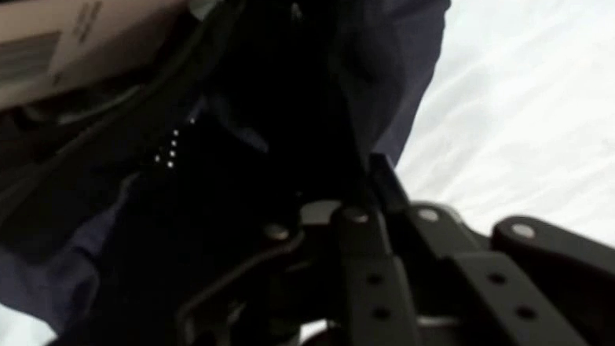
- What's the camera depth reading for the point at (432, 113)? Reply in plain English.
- Looks like 46.4 cm.
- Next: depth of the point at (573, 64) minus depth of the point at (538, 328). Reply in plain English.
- The point at (573, 64) is farther by 40.4 cm.
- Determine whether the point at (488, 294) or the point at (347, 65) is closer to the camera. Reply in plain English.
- The point at (488, 294) sits closer.
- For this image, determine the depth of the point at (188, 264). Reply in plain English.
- That's 10.8 cm.
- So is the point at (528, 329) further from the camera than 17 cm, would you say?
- no
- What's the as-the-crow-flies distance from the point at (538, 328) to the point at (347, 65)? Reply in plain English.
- Approximately 8.5 cm.
